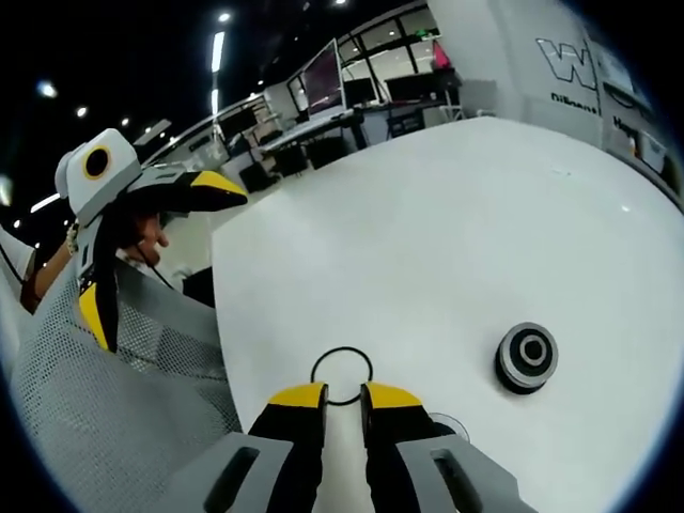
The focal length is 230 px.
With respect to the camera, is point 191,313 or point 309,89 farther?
point 309,89

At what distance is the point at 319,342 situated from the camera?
0.166 metres

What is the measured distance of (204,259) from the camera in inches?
83.01

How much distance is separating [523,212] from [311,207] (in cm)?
30.4

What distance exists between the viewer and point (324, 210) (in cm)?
32.6

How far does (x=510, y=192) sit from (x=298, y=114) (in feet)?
18.028

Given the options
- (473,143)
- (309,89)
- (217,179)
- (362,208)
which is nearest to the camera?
(217,179)

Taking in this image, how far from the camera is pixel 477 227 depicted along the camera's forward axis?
204 millimetres

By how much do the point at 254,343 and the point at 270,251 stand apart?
0.458 ft

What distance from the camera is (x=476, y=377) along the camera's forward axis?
4.34 inches

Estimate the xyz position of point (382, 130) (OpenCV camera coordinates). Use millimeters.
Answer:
(347, -1313, 1778)

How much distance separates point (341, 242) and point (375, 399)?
0.189 m

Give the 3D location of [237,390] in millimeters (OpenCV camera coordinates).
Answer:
(-87, 96, 151)

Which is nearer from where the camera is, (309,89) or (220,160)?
(309,89)

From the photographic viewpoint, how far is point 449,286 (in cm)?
16.6

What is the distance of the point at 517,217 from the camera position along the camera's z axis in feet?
0.640

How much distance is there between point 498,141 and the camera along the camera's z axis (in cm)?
39.6

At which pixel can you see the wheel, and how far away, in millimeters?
[526,356], 88 millimeters

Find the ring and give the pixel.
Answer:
(342,348)
